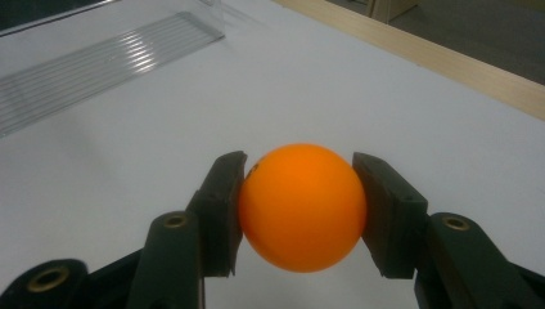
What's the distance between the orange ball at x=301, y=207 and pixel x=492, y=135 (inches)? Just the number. 9.4
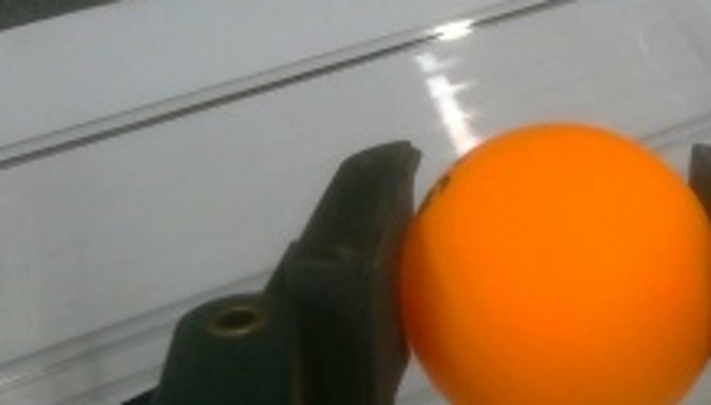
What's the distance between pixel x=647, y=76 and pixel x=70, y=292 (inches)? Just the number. 6.9
